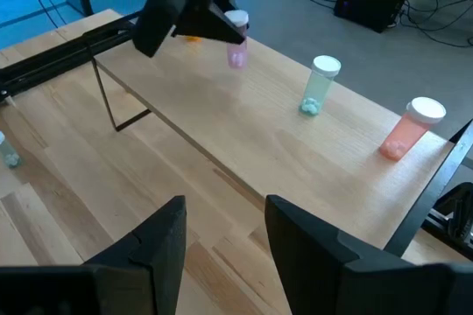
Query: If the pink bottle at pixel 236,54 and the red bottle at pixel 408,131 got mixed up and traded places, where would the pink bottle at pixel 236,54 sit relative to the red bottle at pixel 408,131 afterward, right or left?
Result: Right.
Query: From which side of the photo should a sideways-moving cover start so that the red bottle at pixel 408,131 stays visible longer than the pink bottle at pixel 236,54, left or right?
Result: Left.
